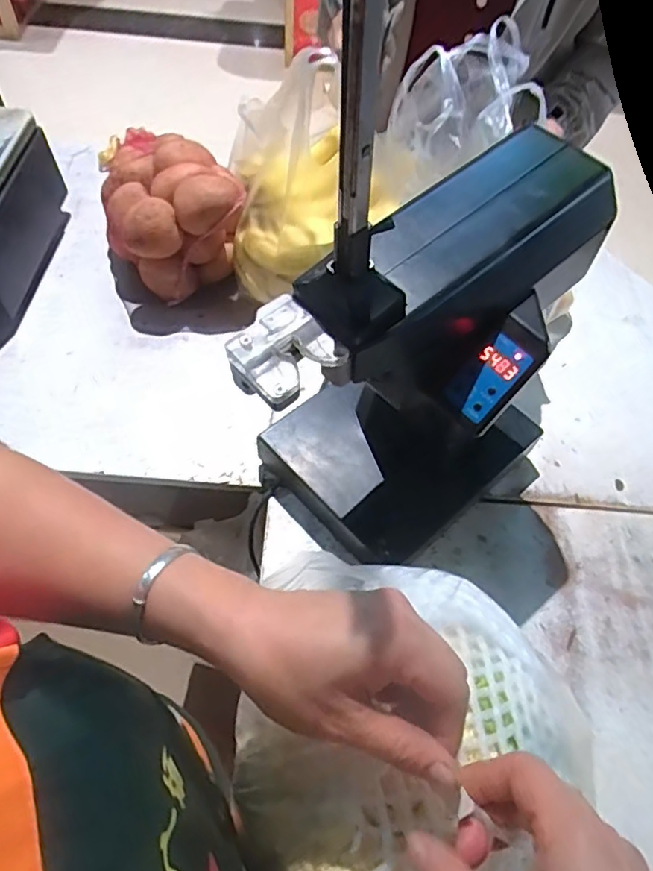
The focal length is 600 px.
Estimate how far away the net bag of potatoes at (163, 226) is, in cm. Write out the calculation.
Opposite edges: (172, 134), (172, 304)
Actual size: about 22.1 cm
Size in pixels = 304 - 134 = 170 px
Distance from the camera = focal length * actual size / size in pixels = 600 * 22.1 / 170 = 78.0 cm
